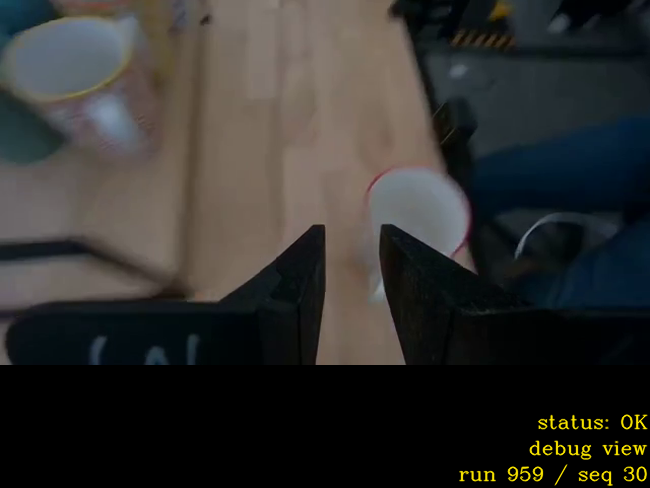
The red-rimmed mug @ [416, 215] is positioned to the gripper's right.
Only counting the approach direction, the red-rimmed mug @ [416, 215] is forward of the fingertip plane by 16 cm.
